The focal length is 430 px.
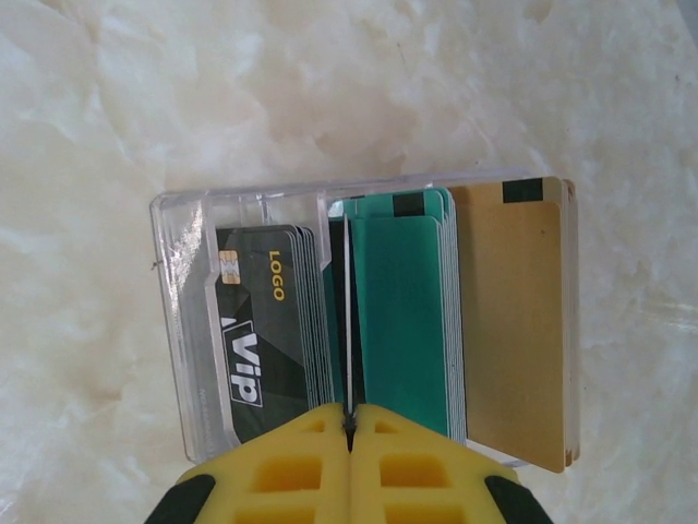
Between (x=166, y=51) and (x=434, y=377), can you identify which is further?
(x=166, y=51)

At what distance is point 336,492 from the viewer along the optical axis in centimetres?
6.0

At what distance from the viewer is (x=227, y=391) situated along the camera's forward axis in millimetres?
152

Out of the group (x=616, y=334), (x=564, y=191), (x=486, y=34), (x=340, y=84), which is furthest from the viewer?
(x=616, y=334)

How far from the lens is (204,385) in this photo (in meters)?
0.170

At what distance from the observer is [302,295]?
129mm

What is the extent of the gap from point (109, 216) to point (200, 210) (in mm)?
31

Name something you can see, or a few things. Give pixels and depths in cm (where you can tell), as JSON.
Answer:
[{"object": "clear box", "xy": [185, 329]}, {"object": "dark card", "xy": [256, 329], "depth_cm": 13.9}]

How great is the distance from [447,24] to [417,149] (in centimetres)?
5.8

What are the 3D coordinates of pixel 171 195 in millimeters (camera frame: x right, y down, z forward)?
(-66, -26, 160)

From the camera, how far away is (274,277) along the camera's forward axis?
0.131 meters

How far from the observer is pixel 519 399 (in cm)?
13.9

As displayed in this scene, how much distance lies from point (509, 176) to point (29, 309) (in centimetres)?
21.0

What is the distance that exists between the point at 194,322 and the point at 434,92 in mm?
144

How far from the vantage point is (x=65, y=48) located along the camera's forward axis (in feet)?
0.472

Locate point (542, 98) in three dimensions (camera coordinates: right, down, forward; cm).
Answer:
(9.7, -8.5, 21.4)

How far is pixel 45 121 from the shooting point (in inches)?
5.66

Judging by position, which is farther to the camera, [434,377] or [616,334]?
[616,334]
